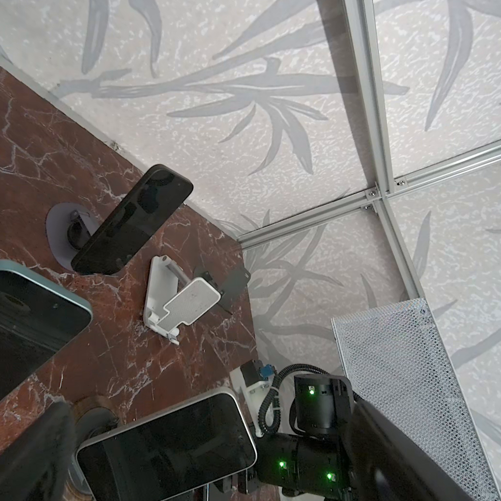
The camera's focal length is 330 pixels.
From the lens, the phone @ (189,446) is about 28 cm away.
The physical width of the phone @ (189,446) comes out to 7 cm.
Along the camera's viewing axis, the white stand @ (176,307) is 46 cm out.
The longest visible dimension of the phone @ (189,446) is 15 cm.
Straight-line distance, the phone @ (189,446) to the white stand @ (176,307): 20 cm.
